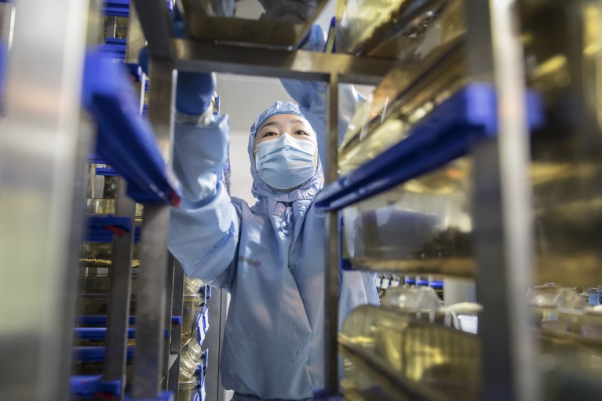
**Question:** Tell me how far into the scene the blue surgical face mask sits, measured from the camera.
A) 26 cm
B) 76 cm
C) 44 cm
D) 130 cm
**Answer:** D) 130 cm

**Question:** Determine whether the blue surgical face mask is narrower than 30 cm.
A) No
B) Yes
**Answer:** B) Yes

